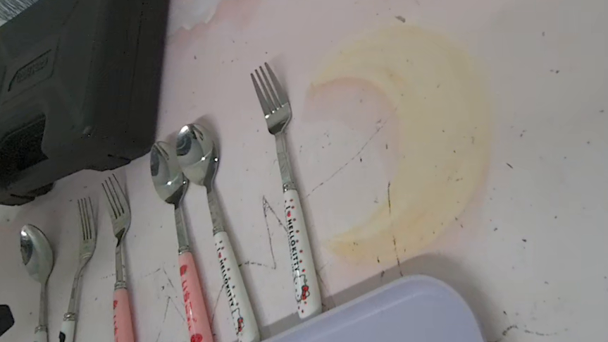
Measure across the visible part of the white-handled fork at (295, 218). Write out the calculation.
Actual span: about 18.9 cm
Endpoints: (265, 63), (314, 314)
Span in the image = sqrt((314 - 265)^2 + (314 - 63)^2) = 256 px
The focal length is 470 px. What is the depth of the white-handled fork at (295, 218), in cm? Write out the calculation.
Depth = focal length * actual span / span in the image = 470 * 18.9 / 256 = 34.7 cm
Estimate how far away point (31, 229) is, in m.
0.48
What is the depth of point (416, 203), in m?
0.28
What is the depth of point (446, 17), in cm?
31.4
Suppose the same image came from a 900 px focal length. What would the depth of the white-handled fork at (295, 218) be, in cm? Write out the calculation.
Depth = focal length * actual span / span in the image = 900 * 18.9 / 256 = 66.4 cm
